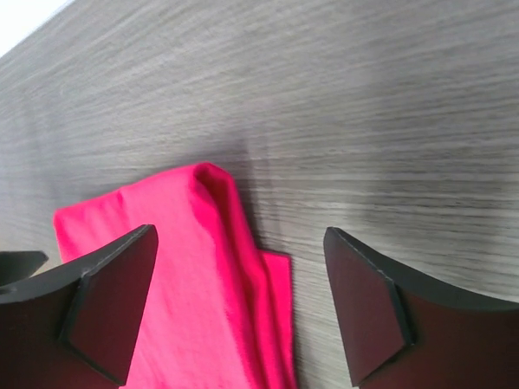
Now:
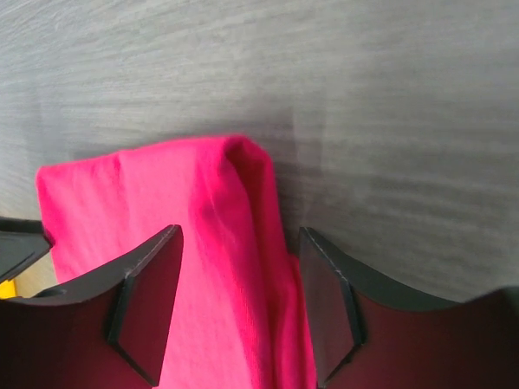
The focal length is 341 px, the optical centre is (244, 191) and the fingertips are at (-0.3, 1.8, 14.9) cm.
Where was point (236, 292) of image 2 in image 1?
[220, 286]
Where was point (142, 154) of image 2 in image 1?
[139, 187]
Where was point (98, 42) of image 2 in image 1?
[96, 102]
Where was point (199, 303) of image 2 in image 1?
[195, 299]
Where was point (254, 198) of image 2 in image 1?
[223, 208]
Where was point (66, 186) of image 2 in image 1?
[79, 223]
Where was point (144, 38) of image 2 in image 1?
[132, 96]
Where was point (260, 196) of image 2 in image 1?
[227, 206]
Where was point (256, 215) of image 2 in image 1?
[226, 219]
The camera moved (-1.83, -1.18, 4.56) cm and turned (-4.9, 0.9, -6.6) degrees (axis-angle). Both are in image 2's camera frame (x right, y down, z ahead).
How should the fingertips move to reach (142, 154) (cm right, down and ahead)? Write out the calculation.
In image 1: (139, 187)
Lens distortion: small
Without the rotation = (139, 187) rotated by (4.9, -0.9, 6.6) degrees = (135, 145)
Disparity in y = 145 − 154 = -9 px, too small to triangulate
Depth by eye ≈ 18.7 cm
Right of the camera = (x − centre x) × depth ÷ focal length = (142 − 244) × 18.7 ÷ 341 = -5.6 cm
Down from the camera = (y − centre y) × depth ÷ focal length = (154 − 191) × 18.7 ÷ 341 = -2.0 cm
From the fingertips = (right, down, depth) − fingertips = (-5.6, -2.0, 18.7) − (-0.3, 1.8, 14.9) = (-5.3, -3.8, 3.8) cm
If I closed now, would that point be between the fingertips? no
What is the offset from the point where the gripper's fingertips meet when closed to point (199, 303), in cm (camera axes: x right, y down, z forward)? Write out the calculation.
In image 1: (195, 299)
Lens distortion: small
Without the rotation = (195, 299) rotated by (4.9, -0.9, 6.6) degrees = (180, 262)
Disparity in y = 262 − 303 = -41 px
Pixels from centre = 262 − 191 = 71 px
Depth = (focal length × move down − pixels from centre × move ahead) ÷ disparity = (341 × (-1.18) − 71 × 4.56) ÷ (-41) = (-402.38 − 323.76) ÷ (-41) = -726.14 ÷ (-41) = 17.7 cm
Right of the camera = (x − centre x) × depth ÷ focal length = (199 − 244) × 17.7 ÷ 341 = -2.3 cm
Down from the camera = (y − centre y) × depth ÷ focal length = (303 − 191) × 17.7 ÷ 341 = 5.8 cm
From the fingertips = (right, down, depth) − fingertips = (-2.3, 5.8, 17.7) − (-0.3, 1.8, 14.9) = (-2.0, 4.0, 2.8) cm
If I closed now, would that point be between the fingertips? no
